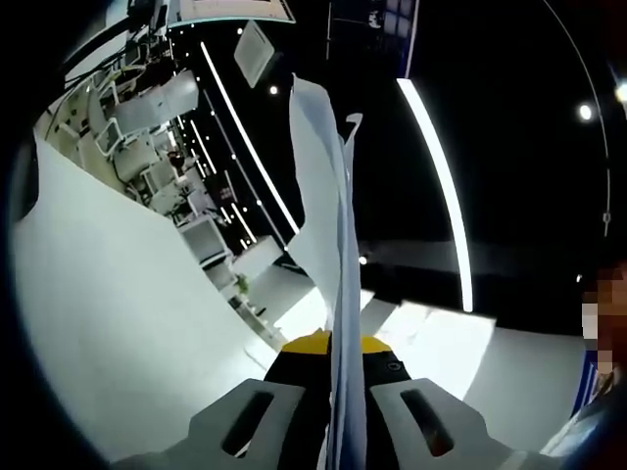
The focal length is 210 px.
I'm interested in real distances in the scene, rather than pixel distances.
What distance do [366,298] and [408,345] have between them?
1.491 metres

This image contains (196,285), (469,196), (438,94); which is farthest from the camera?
(469,196)

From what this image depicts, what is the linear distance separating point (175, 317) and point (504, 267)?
3010 millimetres

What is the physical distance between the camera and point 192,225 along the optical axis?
1652mm

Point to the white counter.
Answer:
(118, 323)

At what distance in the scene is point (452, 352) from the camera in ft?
6.894

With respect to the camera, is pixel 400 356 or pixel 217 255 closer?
pixel 217 255

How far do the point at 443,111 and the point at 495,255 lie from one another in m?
1.823

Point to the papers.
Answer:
(328, 225)

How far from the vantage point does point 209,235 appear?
5.838 feet

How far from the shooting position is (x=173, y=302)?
0.232 metres

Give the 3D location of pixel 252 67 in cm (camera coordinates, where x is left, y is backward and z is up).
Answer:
(119.7, -213.7, 251.9)

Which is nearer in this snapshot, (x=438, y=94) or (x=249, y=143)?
(x=438, y=94)

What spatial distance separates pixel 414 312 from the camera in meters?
3.087

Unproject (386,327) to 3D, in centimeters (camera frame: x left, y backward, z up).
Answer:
(-89.8, -310.4, -152.6)

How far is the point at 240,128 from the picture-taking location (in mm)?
3641

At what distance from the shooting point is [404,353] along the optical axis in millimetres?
2501

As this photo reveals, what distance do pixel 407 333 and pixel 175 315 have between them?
128.28 inches

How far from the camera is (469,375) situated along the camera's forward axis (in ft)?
5.428
